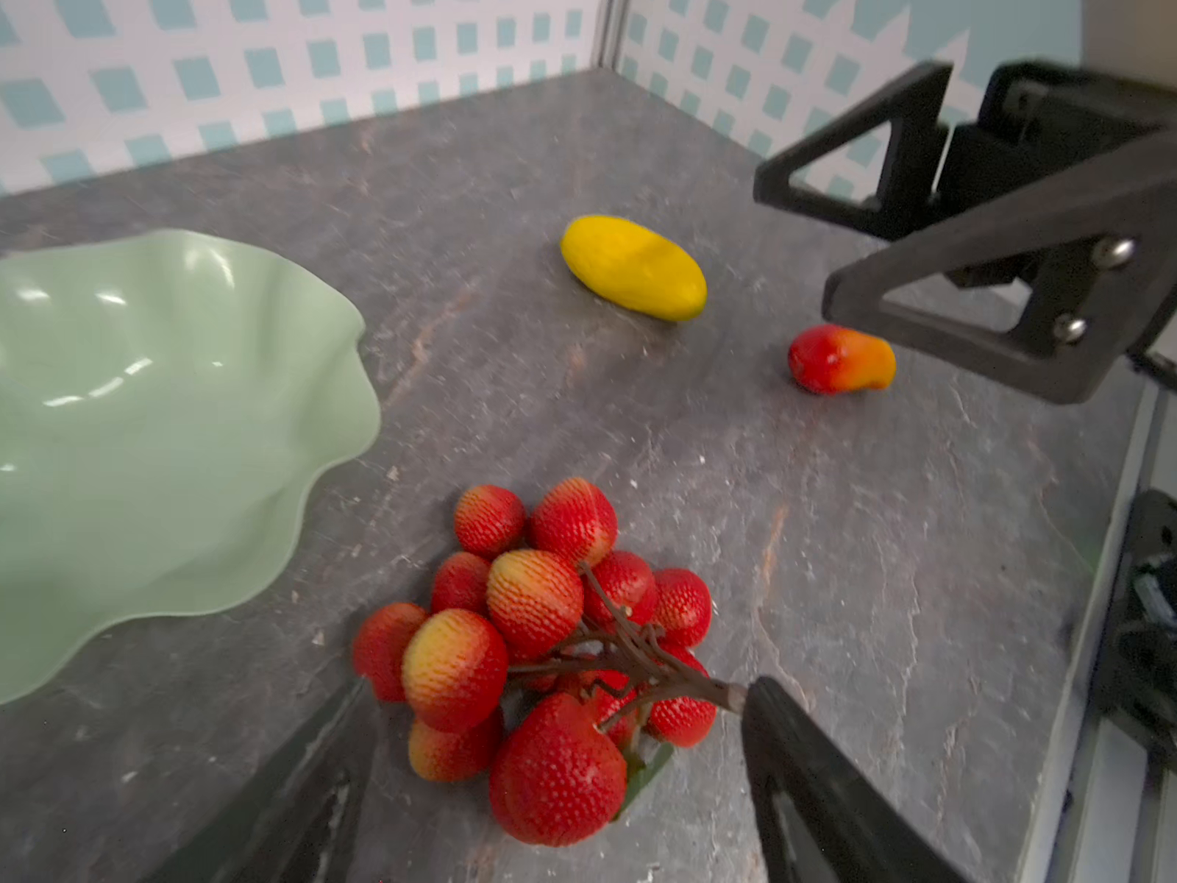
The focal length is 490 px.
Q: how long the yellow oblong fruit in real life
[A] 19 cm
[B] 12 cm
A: [B] 12 cm
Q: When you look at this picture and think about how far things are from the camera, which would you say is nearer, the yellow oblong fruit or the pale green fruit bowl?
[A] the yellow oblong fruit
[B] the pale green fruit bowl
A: [B] the pale green fruit bowl
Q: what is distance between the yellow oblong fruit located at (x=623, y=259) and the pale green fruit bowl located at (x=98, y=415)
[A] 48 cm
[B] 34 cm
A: [B] 34 cm
